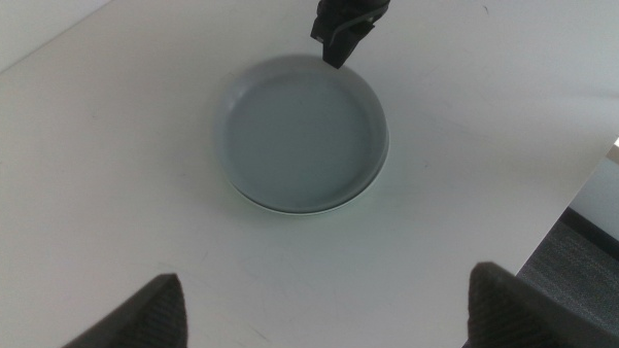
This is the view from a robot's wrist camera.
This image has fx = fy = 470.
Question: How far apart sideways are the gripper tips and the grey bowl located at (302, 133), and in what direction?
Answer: left by 1.8 centimetres

